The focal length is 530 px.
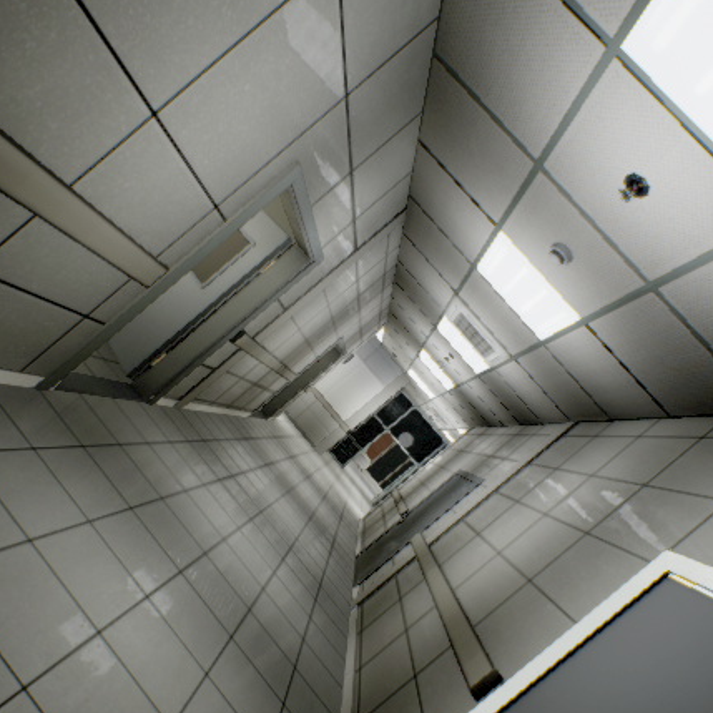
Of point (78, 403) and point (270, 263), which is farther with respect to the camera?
point (270, 263)

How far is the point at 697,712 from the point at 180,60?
2.99 meters

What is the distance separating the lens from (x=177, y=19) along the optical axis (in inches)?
79.2

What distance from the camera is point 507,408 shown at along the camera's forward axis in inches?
319

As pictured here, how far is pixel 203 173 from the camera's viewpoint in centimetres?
284

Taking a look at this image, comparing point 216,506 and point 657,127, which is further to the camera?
point 216,506

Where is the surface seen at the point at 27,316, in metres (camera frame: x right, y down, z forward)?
(-1.71, -0.20, 2.70)

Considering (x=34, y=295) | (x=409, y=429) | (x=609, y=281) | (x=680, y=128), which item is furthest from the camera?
(x=409, y=429)

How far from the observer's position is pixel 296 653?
12.1 ft

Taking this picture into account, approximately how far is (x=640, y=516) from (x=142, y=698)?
286 cm

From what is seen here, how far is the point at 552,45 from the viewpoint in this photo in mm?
2726

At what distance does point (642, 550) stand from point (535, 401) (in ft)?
13.0

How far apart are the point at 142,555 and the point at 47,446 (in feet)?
2.68

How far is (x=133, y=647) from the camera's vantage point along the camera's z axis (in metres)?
2.24

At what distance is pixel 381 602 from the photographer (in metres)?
5.28

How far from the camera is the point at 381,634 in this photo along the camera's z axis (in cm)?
447

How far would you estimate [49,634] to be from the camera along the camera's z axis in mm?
1890

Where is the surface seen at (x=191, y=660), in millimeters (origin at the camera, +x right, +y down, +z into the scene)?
(-839, 1551, 2537)

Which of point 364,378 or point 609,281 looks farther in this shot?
point 364,378

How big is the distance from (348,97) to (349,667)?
4226 millimetres

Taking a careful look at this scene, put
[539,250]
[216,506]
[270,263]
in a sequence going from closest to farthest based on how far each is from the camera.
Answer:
1. [539,250]
2. [216,506]
3. [270,263]

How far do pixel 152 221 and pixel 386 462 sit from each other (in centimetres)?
2897

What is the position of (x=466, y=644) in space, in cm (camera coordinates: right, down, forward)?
(67, 176, 314)
